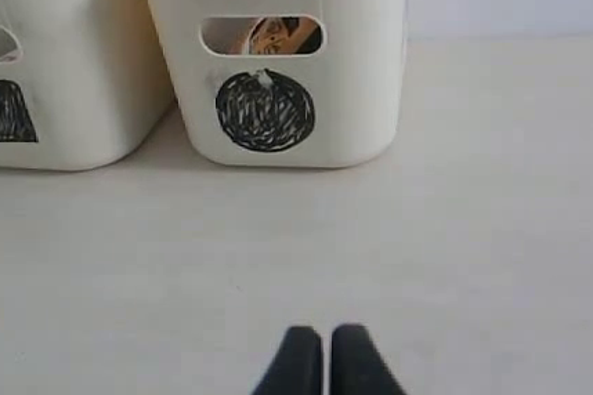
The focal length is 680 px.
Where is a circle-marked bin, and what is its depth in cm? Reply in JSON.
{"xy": [333, 95], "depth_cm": 44.5}
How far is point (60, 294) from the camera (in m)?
0.399
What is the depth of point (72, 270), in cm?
41.7
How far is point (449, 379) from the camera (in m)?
0.329
